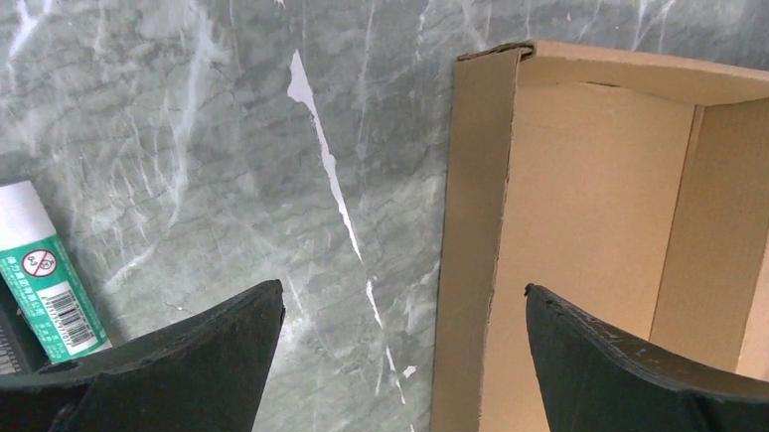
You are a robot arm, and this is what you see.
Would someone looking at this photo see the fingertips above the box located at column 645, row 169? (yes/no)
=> no
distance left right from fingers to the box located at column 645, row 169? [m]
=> 0.151 to the right
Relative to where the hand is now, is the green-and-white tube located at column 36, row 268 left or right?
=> left
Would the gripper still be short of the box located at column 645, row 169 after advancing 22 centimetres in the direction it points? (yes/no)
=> no
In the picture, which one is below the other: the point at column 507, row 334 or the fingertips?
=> the point at column 507, row 334
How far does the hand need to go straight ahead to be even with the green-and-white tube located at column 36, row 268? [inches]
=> 0.3
